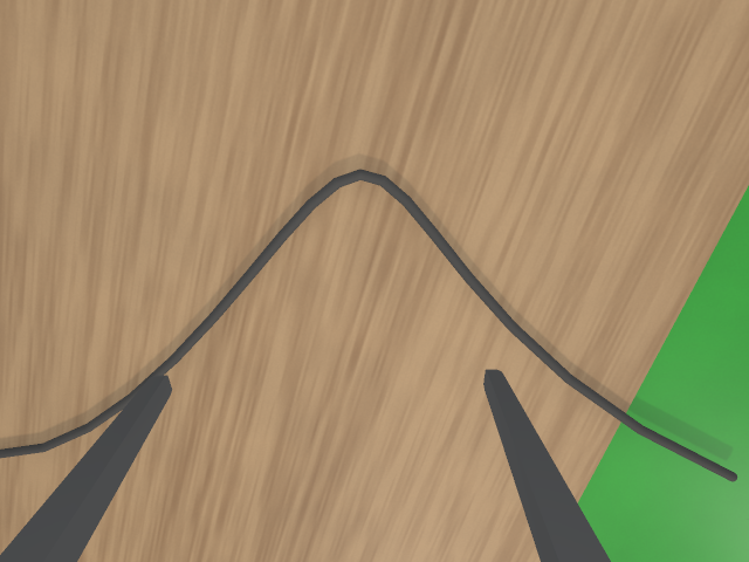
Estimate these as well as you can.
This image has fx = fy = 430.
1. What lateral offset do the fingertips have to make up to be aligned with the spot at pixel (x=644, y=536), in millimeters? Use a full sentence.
For the fingers to line up with the spot at pixel (x=644, y=536), the hand should shift 128 mm right.
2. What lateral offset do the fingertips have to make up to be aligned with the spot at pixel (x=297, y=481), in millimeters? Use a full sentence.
For the fingers to line up with the spot at pixel (x=297, y=481), the hand should shift 23 mm left.
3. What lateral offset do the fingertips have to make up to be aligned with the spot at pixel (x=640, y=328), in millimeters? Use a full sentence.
For the fingers to line up with the spot at pixel (x=640, y=328), the hand should shift 108 mm right.
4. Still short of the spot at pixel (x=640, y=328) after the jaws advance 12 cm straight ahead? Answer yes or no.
No.
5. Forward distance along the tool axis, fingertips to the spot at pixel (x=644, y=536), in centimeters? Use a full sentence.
For the fingertips to be even with the spot at pixel (x=644, y=536), the arm must advance 4.3 cm.
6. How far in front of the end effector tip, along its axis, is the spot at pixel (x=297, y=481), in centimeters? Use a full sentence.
The approach-axis offset between the TCP and the spot at pixel (x=297, y=481) is 5.3 cm.
